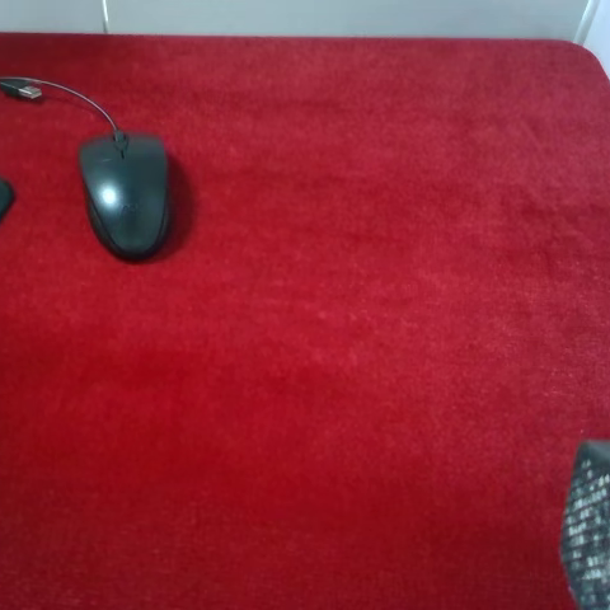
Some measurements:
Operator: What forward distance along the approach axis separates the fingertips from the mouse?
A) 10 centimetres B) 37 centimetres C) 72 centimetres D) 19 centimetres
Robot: B
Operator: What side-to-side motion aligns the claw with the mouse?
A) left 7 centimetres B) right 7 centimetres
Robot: A
